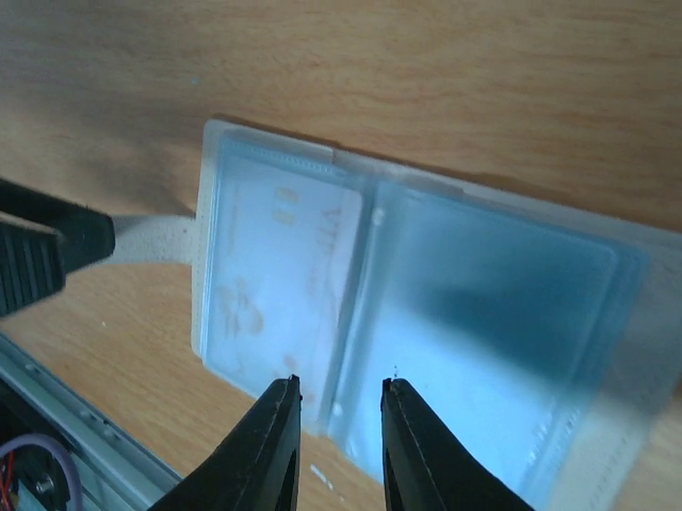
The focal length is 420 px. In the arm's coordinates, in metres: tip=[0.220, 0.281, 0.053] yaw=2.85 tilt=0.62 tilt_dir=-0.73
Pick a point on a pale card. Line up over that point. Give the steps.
Pale card: at (279, 261)
Where the gripper would land: (409, 344)
Error right in the picture ≈ -0.047 m
Error up in the picture ≈ 0.020 m
Picture right, in the arm's axes = (cos(yaw), sin(yaw)) = (cos(2.85), sin(2.85)) = (-0.958, 0.287)
Picture up, in the arm's axes = (-sin(yaw), cos(yaw)) = (-0.287, -0.958)
Move = error right × picture right + error up × picture up = -0.047 × (-0.958, 0.287) + 0.020 × (-0.287, -0.958) = (0.039, -0.033) m
Goal = tip + move = (0.220, 0.281) + (0.039, -0.033) = (0.259, 0.248) m
Distance to move = √(0.039² + (-0.033)²) = 0.051 m
Lined up already (within 0.02 m)? 0.051 ≥ 0.02, so no
